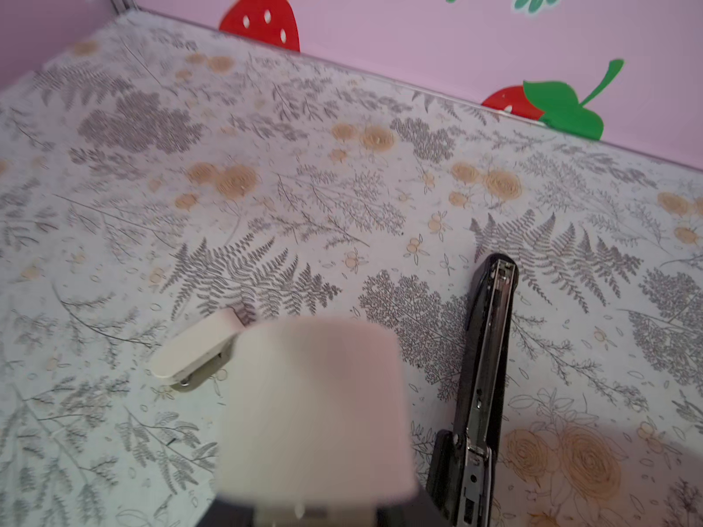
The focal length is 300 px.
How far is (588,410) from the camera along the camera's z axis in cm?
23.9

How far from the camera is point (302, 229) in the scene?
289 mm

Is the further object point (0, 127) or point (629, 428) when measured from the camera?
point (0, 127)

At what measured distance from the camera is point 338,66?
0.429 meters

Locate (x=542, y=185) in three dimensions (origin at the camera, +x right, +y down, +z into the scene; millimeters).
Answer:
(206, -80, 343)

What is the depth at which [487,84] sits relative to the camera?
1.343 ft

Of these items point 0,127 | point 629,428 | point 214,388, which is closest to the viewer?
point 214,388

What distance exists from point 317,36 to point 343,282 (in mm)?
379

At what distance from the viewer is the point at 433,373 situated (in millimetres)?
239

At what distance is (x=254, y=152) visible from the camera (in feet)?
1.088

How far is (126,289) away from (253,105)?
0.260m

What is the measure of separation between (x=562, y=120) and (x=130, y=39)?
2.089ft

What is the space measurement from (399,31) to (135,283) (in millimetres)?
427

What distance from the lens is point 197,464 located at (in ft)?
0.636

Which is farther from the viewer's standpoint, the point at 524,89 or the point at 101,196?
the point at 524,89

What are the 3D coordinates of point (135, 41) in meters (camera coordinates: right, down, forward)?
(-0.335, -0.321, 0.417)

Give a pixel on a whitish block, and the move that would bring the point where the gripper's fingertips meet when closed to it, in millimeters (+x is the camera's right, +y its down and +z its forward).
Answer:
[313, 411], offset (1, -13, -19)

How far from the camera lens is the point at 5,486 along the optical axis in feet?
0.576
